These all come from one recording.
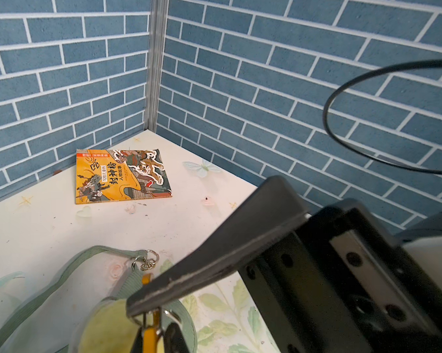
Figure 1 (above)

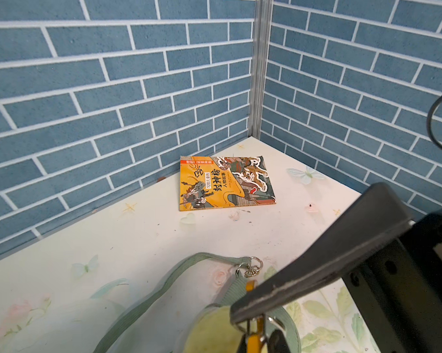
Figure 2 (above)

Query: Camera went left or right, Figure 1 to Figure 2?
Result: left
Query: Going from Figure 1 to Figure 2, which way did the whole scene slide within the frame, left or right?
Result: right
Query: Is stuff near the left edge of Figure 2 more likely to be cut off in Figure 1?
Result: yes
